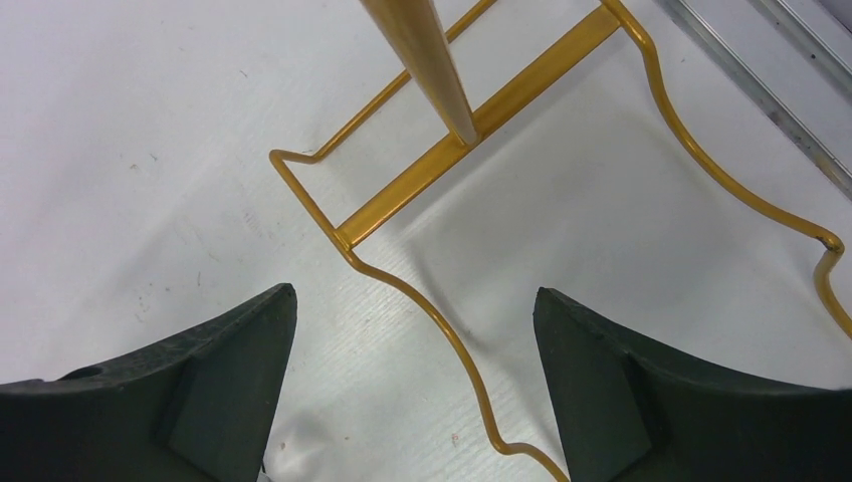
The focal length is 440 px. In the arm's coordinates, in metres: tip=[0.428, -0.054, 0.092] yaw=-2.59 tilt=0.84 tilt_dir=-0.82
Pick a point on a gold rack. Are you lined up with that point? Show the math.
Gold rack: at (430, 171)
Going straight down, the gripper lands at: (452, 265)
Gap right in the picture ≈ -0.005 m
Gap up in the picture ≈ 0.047 m
Picture right, in the arm's axes = (cos(yaw), sin(yaw)) = (cos(-2.59), sin(-2.59)) = (-0.852, -0.524)
Picture up, in the arm's axes = (-sin(yaw), cos(yaw)) = (0.524, -0.852)
Move = gap right × picture right + gap up × picture up = -0.005 × (-0.852, -0.524) + 0.047 × (0.524, -0.852) = (0.029, -0.037) m
Target = tip + move = (0.428, -0.054) + (0.029, -0.037) = (0.457, -0.091) m
Length of the move = √(0.029² + (-0.037)²) = 0.047 m
Lined up (within 0.02 m)? 0.047 ≥ 0.02, so no
